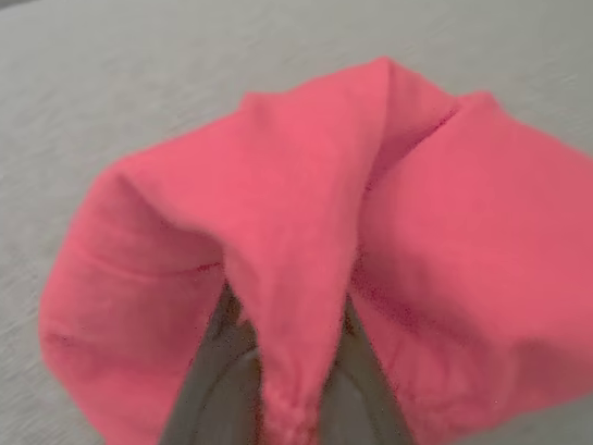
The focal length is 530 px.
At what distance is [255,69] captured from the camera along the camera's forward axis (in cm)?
27.0

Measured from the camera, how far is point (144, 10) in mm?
294

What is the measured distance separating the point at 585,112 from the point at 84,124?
257 millimetres

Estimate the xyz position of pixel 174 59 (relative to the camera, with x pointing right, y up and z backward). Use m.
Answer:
(-0.063, 0.084, -0.270)

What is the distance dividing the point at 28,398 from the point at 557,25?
343 millimetres

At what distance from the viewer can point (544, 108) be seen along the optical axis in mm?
282

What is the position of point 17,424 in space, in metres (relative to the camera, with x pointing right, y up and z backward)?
(-0.092, -0.067, -0.172)

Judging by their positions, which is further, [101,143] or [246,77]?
[246,77]

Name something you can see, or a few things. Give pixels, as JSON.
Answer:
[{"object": "garment", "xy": [467, 251]}]

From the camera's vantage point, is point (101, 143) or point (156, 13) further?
point (156, 13)

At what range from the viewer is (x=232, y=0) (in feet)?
1.001

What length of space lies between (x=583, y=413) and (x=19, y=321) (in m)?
0.213

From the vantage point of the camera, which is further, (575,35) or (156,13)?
(575,35)

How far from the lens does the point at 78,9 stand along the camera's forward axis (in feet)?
0.955

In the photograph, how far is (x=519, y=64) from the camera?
29.9cm

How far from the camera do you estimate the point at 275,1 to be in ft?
1.006

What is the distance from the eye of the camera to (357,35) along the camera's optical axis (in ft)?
0.966

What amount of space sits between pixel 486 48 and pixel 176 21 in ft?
0.576
